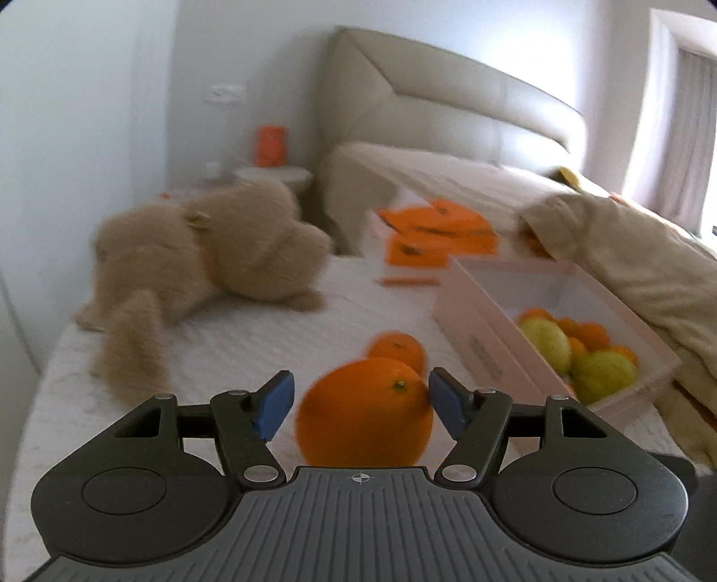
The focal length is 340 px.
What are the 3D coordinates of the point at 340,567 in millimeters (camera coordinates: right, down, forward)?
(-3, 40, 38)

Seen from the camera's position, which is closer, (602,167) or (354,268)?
(354,268)

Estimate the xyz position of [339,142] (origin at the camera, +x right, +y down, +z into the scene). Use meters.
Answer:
(-0.087, -0.672, 1.360)

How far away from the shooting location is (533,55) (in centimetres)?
145.6

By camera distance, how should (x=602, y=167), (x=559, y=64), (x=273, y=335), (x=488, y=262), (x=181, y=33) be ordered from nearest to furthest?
(x=273, y=335)
(x=488, y=262)
(x=181, y=33)
(x=559, y=64)
(x=602, y=167)

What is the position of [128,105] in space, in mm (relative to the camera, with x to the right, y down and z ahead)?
(-734, -606, 746)

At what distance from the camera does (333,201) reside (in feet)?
4.32

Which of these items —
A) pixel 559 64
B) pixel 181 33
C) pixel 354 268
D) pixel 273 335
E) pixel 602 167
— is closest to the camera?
pixel 273 335

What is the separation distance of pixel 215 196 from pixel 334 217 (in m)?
1.10

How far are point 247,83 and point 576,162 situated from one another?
2100 millimetres

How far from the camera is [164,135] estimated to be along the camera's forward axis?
4.002ft

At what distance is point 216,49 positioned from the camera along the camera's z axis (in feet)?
3.61

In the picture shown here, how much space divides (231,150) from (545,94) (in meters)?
1.84

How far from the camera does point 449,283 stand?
314mm

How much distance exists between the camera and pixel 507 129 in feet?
5.12

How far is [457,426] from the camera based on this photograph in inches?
4.03

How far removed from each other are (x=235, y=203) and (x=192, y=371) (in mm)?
136

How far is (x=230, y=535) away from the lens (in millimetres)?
42

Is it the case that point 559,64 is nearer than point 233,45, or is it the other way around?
point 233,45

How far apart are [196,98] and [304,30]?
58.2 cm

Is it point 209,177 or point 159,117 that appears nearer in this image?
point 159,117

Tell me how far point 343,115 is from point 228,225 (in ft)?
4.20

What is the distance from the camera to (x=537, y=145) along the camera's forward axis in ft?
5.49
